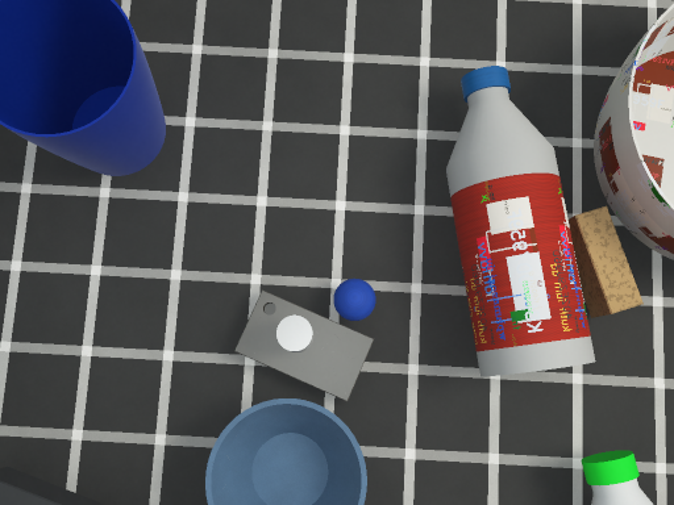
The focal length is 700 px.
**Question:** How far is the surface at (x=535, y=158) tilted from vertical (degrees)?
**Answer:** 68

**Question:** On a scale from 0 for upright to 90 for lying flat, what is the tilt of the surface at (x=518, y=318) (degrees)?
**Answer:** 65

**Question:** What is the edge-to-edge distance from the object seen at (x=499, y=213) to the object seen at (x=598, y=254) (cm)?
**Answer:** 0.7

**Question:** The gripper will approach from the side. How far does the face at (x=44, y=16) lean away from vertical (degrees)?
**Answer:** 4

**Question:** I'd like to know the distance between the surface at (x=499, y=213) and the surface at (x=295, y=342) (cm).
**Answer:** 14.1

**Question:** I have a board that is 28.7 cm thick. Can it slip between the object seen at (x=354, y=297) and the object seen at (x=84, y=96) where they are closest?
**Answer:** no

